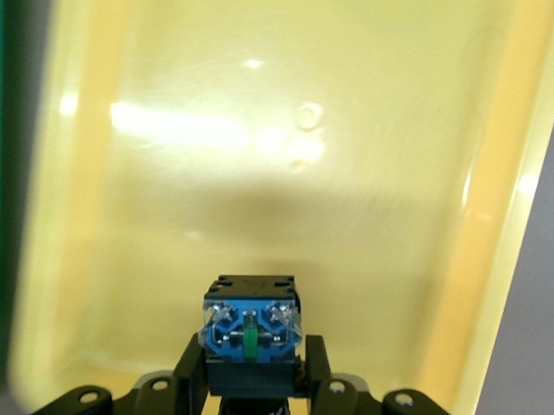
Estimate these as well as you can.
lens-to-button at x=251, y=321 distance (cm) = 13.3
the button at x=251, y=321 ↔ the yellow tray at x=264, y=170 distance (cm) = 11.1
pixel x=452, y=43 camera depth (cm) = 22.5
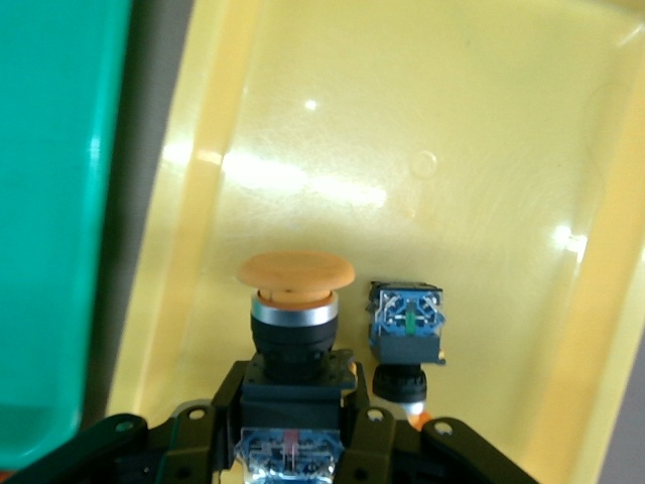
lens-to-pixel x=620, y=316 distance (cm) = 21.4
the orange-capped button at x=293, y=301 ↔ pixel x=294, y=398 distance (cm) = 3.1
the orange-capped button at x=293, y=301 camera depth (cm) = 13.0
